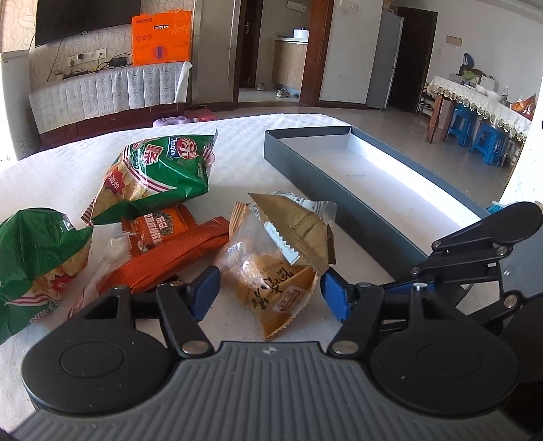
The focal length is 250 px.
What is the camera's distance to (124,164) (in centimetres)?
20.6

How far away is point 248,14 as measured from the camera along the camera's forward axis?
9.104ft

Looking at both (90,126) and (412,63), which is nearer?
(90,126)

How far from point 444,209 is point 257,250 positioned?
0.961 feet

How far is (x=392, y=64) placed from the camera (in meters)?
2.864

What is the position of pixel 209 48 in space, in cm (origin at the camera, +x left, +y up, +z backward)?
(54.0, 142.4, -181.5)

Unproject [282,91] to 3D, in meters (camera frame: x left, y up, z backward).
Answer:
(-0.137, 1.582, -3.045)

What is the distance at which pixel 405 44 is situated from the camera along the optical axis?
3.267 metres

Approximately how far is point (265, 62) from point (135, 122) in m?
2.521

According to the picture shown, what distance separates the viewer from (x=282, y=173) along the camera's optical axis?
0.327m

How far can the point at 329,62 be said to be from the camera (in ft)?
8.049

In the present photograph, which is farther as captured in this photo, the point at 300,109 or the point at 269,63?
the point at 269,63

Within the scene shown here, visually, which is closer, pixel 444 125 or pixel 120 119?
pixel 120 119

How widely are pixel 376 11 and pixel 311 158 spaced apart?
330.6cm

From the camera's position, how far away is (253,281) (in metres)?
0.143

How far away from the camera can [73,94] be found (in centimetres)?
118.1

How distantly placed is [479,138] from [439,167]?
5.407 feet

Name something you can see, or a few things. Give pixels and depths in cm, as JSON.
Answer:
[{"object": "tan snack bag", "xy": [278, 271], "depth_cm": 14.3}, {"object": "grey box", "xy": [339, 190], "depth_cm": 24.3}, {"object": "white quilted bed", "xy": [257, 142], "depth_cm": 41.1}]
